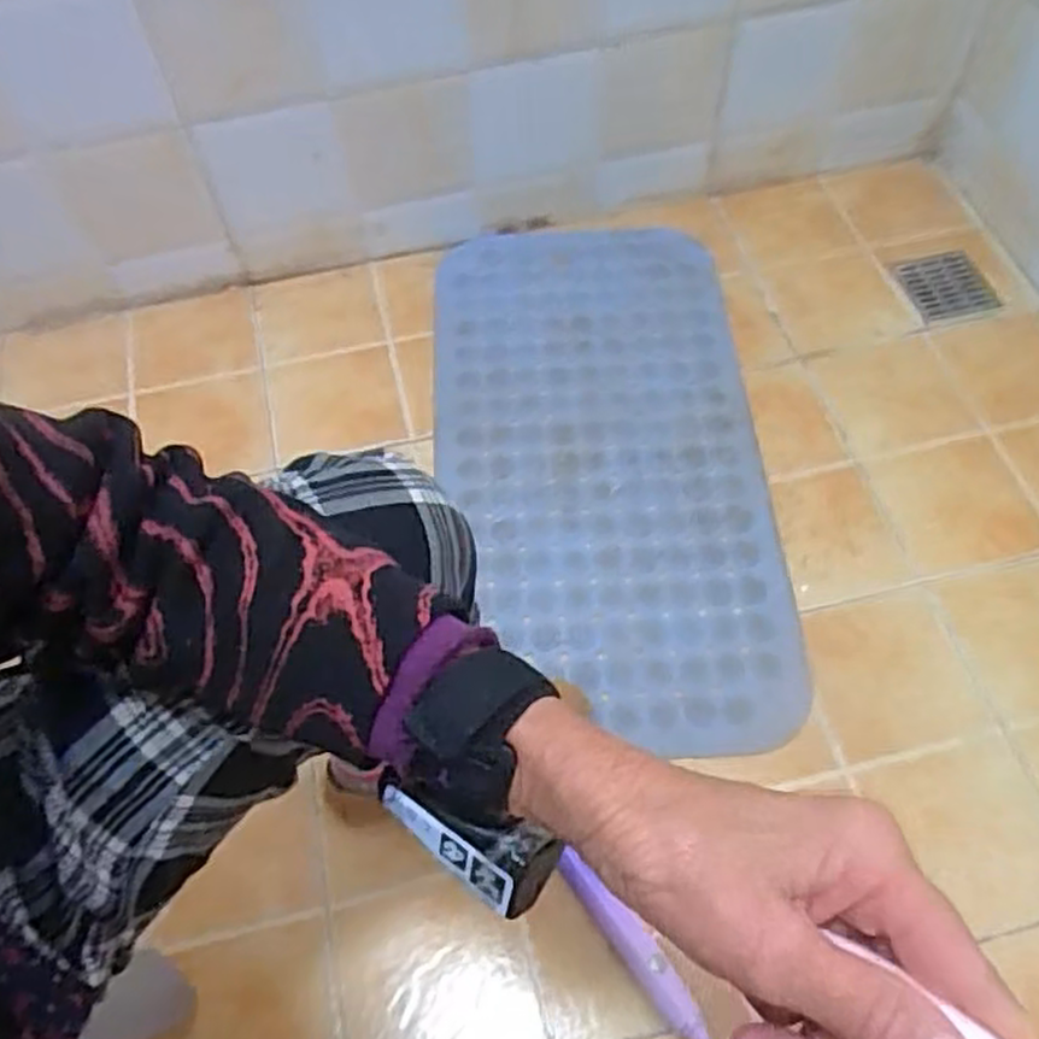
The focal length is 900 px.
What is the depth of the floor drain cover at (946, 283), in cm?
105.8
